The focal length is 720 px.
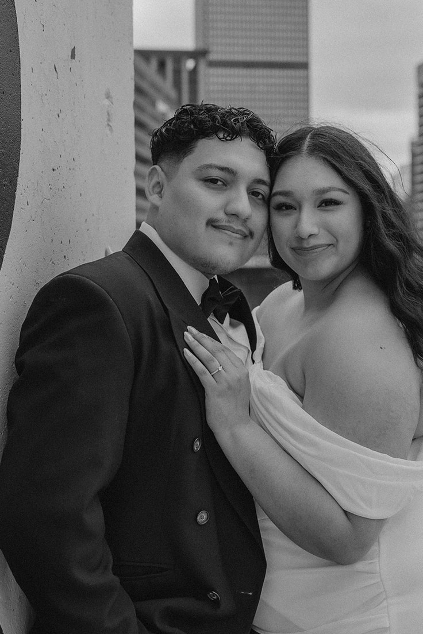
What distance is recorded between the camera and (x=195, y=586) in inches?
59.3

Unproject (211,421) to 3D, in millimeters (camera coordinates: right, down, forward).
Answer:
(0, 224, 1550)

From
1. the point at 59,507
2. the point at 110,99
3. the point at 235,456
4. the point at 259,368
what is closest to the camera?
the point at 59,507

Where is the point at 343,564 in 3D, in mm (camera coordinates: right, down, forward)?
(310, 579, 1688)

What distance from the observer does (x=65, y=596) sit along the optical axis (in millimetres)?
1290

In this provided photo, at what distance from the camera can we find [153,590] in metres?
1.48

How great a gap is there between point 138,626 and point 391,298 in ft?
3.09

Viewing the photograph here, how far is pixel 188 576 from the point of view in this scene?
4.90 feet

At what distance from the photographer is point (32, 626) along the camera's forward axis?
5.25 ft

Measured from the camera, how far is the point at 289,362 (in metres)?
1.84

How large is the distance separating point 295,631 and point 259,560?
0.23m

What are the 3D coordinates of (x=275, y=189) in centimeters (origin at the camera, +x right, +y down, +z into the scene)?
(16, -32, 182)

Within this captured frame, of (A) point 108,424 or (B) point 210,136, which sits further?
(B) point 210,136

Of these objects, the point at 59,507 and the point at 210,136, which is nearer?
the point at 59,507

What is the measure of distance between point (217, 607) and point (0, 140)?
103cm

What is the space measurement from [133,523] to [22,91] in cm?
91

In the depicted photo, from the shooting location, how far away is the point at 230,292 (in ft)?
6.04

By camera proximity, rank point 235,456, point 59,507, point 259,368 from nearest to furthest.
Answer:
1. point 59,507
2. point 235,456
3. point 259,368

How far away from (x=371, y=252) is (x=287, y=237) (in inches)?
8.8

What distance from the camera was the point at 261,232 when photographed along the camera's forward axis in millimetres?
1776

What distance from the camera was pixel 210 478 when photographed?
5.09 feet

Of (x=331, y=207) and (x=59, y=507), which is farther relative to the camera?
(x=331, y=207)

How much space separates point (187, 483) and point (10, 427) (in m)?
0.37
